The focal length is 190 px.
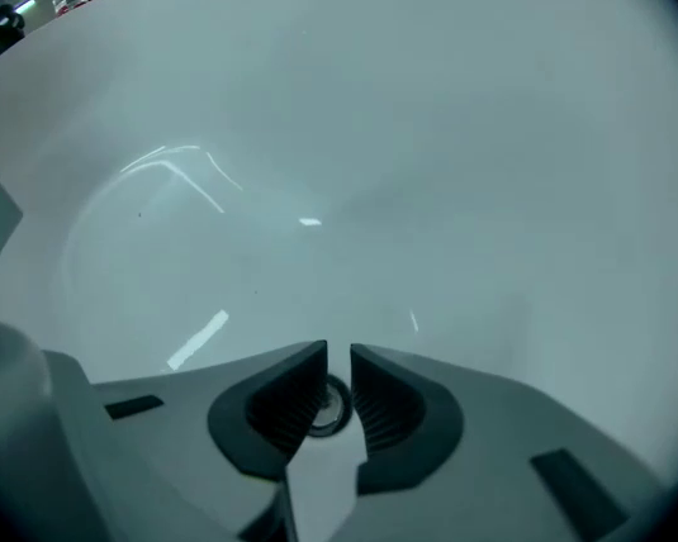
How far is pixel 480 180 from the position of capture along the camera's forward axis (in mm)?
114

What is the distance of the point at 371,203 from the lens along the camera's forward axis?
16.8 centimetres

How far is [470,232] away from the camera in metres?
0.127

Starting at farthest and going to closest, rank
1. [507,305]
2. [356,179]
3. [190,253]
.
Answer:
[190,253] > [356,179] > [507,305]

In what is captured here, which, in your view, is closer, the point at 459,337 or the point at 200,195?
the point at 459,337

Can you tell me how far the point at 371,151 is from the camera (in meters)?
0.153

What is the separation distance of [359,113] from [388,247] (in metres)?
0.127

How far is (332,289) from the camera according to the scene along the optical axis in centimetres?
18.1

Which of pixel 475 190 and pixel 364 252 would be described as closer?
pixel 475 190

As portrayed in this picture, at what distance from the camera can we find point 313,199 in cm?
19.3

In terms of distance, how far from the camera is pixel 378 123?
0.137 meters

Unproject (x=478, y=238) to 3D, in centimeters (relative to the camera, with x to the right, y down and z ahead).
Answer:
(10.5, -2.2, 12.5)

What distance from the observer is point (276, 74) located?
14.5cm

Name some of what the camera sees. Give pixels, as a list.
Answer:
- round metal drain stopper (330, 407)

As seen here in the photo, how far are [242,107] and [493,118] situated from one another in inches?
11.46

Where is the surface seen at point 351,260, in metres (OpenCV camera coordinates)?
(0.012, -0.010, 0.178)

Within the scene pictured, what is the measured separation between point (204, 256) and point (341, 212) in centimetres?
18.4

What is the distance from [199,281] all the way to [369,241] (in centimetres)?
21.3
